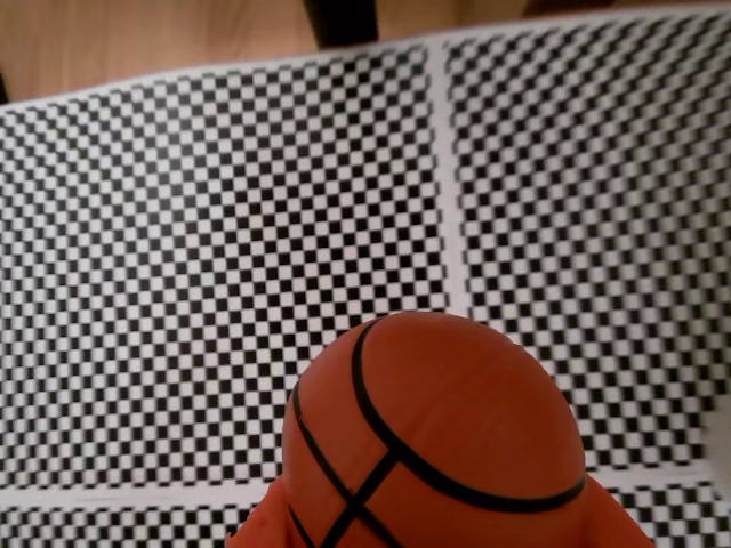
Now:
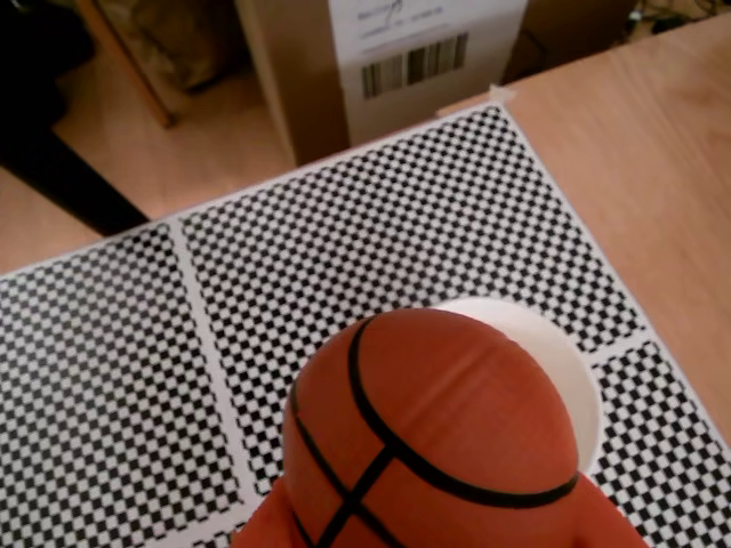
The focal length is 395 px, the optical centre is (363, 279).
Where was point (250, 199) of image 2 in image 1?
[561, 37]
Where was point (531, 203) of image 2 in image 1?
out of view
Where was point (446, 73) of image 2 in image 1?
out of view
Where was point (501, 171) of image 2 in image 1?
out of view
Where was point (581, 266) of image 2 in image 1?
out of view
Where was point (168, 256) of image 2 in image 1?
[418, 101]
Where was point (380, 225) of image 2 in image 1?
out of view
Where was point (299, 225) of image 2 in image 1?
[633, 102]
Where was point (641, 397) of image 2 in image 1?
out of view
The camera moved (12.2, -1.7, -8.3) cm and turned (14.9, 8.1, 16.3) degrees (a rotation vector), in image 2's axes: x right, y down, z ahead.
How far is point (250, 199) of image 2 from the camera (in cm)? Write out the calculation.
In image 1: (561, 37)
Lens distortion: small
Without the rotation = (561, 37) rotated by (-14.9, -8.1, -16.3) degrees = (428, 138)
Parallax in x = 428 - 250 = 178 px
Pixels from centre = 428 - 363 = 65 px
Depth = (focal length * move right - pixels from centre * move ahead) / parallax = (395 * 12.2 - 65 * (-8.3)) / 178 = (4819 - (-539.5)) / 178 = 5358.5 / 178 = 30.1 cm
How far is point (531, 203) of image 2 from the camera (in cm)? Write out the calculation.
In image 1: out of view, so can't triangulate
Estimated depth ≈ 29.5 cm
